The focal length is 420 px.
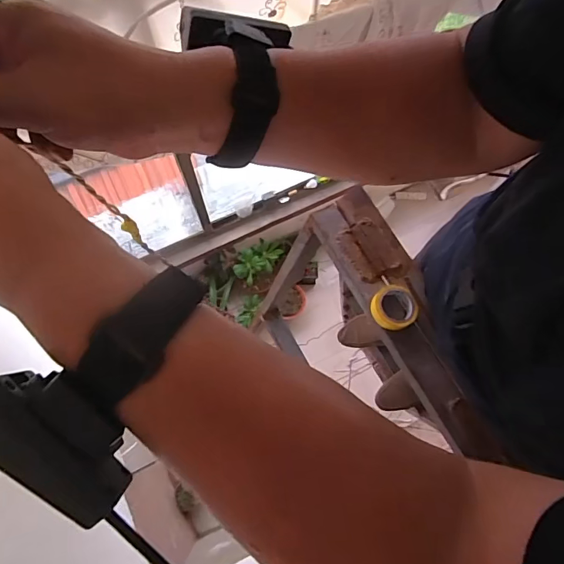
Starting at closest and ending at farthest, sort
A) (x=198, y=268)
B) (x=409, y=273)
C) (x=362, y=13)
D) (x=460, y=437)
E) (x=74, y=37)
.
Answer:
(x=74, y=37) → (x=460, y=437) → (x=409, y=273) → (x=362, y=13) → (x=198, y=268)

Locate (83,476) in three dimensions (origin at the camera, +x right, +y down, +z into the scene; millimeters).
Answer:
(-79, 77, 166)

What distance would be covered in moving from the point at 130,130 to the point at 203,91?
46 millimetres

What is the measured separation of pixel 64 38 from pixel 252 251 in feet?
7.302

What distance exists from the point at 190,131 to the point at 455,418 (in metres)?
0.431

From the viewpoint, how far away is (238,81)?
23.7cm

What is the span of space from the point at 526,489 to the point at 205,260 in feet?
7.842

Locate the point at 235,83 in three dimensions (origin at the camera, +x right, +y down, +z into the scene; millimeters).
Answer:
(-26, -112, 237)

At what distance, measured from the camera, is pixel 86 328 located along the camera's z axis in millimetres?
164

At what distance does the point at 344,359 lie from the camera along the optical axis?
274.9 centimetres

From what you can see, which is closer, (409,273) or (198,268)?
(409,273)

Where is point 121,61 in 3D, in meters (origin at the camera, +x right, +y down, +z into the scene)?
(-0.082, -0.113, 0.215)

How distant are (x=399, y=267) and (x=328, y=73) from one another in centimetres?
31.3

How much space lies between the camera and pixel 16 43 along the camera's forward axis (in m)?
0.195

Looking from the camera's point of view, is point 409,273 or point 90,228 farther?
point 409,273

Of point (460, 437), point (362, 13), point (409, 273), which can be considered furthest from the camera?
point (362, 13)

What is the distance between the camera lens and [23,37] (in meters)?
0.194

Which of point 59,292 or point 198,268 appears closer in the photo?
point 59,292

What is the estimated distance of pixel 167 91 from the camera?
8.96 inches

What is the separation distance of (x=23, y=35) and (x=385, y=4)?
1.320 meters

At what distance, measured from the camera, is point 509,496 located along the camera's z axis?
0.182 meters

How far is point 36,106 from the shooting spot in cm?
20.5

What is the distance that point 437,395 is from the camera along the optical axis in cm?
49.8
